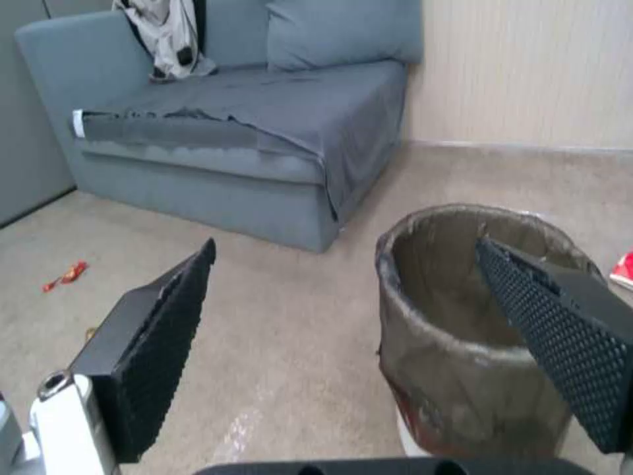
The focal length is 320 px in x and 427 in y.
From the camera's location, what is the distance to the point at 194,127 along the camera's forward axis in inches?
39.22

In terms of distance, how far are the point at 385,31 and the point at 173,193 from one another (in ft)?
3.10

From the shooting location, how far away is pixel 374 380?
0.61 m

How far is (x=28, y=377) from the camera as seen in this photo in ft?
2.41

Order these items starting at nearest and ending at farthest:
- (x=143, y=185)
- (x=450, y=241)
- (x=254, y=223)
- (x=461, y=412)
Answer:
(x=461, y=412) → (x=450, y=241) → (x=254, y=223) → (x=143, y=185)

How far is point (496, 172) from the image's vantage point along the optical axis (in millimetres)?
1149

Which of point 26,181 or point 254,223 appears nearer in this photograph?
point 254,223

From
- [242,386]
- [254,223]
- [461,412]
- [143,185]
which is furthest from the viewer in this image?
[143,185]

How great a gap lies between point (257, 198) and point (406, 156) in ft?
2.27

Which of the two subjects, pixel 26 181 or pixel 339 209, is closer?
pixel 339 209

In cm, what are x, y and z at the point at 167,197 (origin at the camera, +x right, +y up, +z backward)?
(-58.3, 12.6, -124.9)

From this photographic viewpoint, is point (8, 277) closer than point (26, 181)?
Yes

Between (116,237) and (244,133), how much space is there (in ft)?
2.10

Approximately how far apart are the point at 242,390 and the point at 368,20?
110.4 centimetres

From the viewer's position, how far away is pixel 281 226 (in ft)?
3.33

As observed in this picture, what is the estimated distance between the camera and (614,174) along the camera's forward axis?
40.58 inches

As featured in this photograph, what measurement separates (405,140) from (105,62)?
1427mm

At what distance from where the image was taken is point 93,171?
142.9cm

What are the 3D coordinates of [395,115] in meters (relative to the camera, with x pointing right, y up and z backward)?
(0.309, 0.367, -1.251)

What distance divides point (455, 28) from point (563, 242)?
3.599ft

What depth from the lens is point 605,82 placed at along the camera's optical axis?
1.11 metres

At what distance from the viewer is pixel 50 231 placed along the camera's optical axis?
127.3 cm

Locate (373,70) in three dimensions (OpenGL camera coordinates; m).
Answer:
(0.217, 0.482, -1.206)
